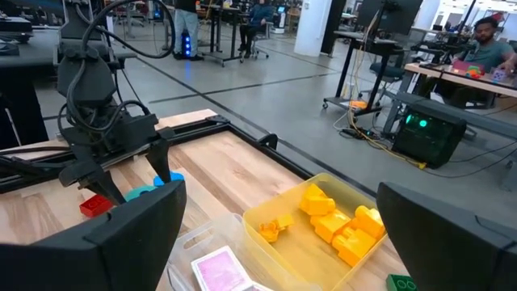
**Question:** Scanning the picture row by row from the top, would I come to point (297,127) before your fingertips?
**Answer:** Yes.

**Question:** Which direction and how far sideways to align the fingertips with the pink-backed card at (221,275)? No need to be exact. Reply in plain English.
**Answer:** Just about 66 millimetres to the left.

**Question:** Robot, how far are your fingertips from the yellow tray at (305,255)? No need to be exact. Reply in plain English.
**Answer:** Close to 421 millimetres.

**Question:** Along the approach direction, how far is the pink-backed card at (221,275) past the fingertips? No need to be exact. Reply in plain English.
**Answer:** 201 millimetres ahead.

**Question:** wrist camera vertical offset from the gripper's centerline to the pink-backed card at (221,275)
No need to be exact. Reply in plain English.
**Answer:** 260 millimetres down in the tool frame.

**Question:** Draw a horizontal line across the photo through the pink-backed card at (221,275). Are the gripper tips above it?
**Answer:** Yes.

